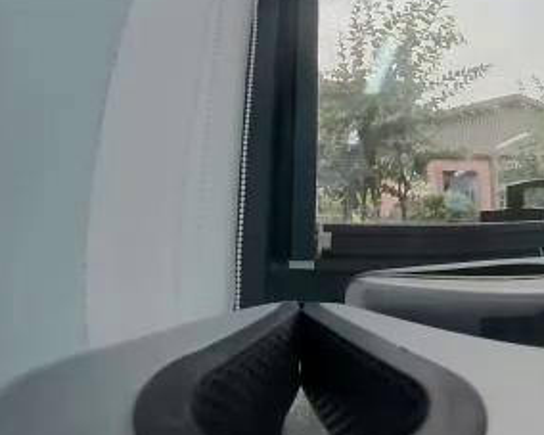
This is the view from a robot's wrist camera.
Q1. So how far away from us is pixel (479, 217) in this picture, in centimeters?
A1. That's 35.5 cm.

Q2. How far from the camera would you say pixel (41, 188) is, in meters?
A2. 0.113 m or so.

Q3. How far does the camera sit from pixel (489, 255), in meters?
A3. I'd say 0.320 m.

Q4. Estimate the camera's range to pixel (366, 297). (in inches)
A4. 4.4 in or so.

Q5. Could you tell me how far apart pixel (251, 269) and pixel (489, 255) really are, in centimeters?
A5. 30.0 cm

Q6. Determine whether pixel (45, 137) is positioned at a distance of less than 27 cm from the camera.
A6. Yes.

